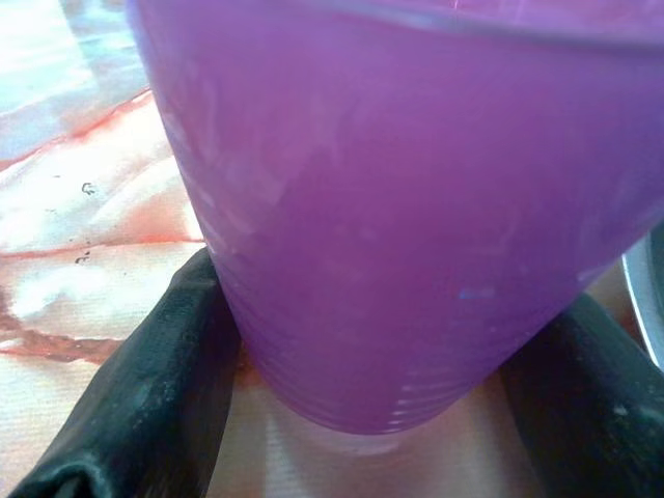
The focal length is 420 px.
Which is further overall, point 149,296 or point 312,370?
point 149,296

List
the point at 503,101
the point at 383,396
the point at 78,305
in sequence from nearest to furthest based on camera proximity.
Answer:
the point at 503,101
the point at 383,396
the point at 78,305

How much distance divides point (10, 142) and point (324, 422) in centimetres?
16.9

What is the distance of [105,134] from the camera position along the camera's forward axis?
17.0 centimetres

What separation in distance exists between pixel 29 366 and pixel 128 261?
1.36 inches

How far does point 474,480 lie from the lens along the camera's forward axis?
7.9 centimetres

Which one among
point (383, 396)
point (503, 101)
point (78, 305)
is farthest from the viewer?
point (78, 305)

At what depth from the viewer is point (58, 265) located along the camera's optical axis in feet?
0.39

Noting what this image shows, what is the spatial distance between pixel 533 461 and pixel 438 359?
3.0cm

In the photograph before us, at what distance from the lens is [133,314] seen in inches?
4.22

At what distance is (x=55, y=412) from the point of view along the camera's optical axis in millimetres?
90

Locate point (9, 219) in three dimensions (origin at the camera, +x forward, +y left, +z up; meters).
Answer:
(0.134, 0.104, 0.008)

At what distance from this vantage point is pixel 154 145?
0.16 m

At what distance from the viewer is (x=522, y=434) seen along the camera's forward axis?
7.5 centimetres

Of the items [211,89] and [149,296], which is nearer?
[211,89]

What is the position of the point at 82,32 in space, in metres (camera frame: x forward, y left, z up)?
(0.255, 0.153, 0.129)

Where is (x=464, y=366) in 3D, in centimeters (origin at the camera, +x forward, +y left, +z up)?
(6.7, -2.0, -1.9)

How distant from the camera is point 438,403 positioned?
0.259 ft

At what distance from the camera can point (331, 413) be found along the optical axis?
0.08 metres

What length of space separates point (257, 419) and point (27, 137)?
0.517 ft

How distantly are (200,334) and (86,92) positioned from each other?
0.18m

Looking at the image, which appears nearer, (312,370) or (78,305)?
(312,370)

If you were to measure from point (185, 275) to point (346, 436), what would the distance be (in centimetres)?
4.5
